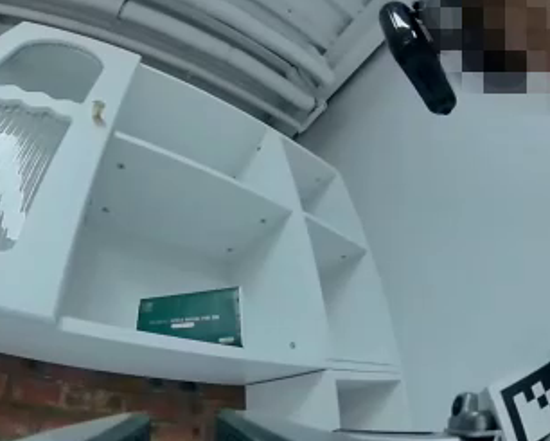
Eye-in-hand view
- depth reading for the spot at (277, 425) (inches): 3.0
- depth reading for the spot at (65, 135) (inches): 11.9
- depth reading for the spot at (22, 391) (inches): 10.7
- depth reading for the spot at (193, 288) (inches): 23.6
- depth reading for the spot at (137, 380) (inches): 17.3
- depth reading for the spot at (268, 274) (inches): 23.6
- the spot at (270, 153) range from camera (inches): 30.7
